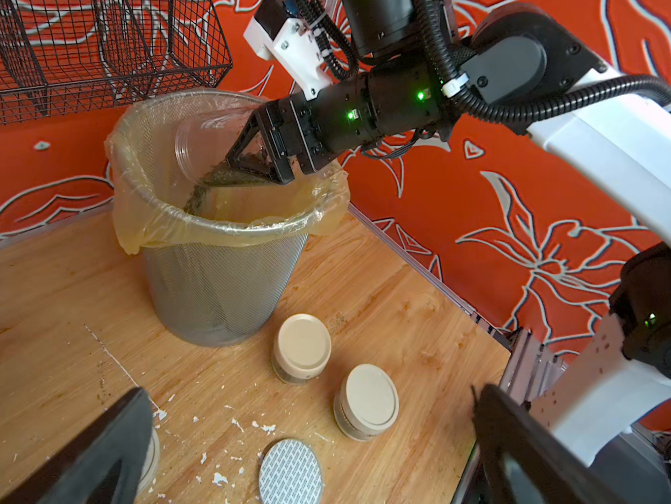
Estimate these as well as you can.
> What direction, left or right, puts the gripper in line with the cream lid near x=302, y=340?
Left
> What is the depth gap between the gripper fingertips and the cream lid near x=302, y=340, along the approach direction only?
29 centimetres
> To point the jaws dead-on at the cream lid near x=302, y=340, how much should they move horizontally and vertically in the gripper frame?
1 centimetre left / 28 centimetres down
